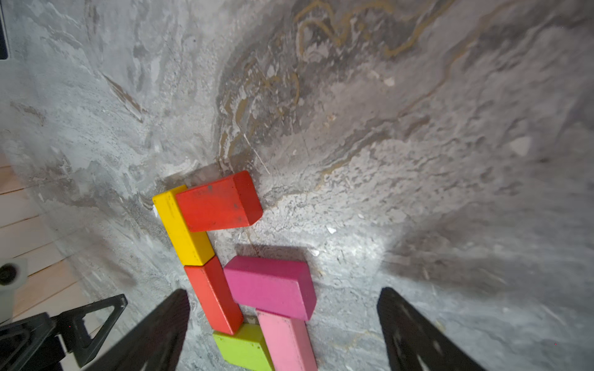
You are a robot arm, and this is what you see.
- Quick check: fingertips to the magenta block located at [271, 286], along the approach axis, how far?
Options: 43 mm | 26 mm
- 26 mm
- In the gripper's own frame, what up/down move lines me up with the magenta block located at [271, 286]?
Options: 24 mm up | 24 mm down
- 24 mm down
